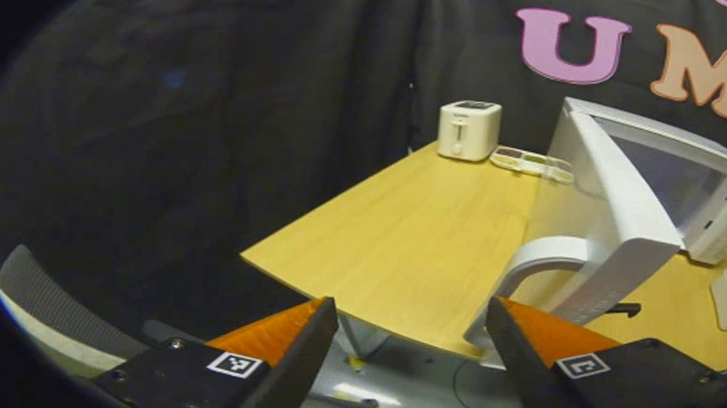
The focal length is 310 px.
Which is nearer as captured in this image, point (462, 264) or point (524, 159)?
point (462, 264)

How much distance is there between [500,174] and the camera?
63.8 centimetres

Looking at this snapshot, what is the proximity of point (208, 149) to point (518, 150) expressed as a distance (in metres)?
0.81

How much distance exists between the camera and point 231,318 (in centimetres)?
73.2

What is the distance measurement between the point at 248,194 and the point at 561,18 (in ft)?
3.20

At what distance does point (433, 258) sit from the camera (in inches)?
15.04

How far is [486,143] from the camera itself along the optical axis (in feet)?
2.27

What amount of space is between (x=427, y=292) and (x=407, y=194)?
9.97 inches

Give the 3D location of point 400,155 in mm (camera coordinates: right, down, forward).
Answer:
(129, -196, 1039)

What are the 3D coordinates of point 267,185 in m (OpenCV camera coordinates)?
(-0.231, -0.049, 0.690)

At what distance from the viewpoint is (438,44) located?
31.00 inches

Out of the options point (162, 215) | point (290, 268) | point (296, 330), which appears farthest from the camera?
point (162, 215)

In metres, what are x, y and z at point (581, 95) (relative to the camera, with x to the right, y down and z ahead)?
(0.598, -0.352, 0.622)

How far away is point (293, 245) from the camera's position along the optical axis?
1.342ft

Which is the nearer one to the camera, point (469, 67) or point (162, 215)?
point (162, 215)

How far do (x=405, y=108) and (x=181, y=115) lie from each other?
2.288ft

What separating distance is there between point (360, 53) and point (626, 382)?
85.2 centimetres

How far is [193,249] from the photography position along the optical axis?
59.1cm

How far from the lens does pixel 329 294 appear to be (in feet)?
1.08

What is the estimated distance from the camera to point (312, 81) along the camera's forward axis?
651 mm

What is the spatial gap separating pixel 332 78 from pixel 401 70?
0.28 metres

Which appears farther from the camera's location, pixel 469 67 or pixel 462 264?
pixel 469 67

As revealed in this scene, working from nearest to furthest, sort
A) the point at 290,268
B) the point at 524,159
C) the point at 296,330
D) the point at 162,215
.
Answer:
1. the point at 296,330
2. the point at 290,268
3. the point at 162,215
4. the point at 524,159
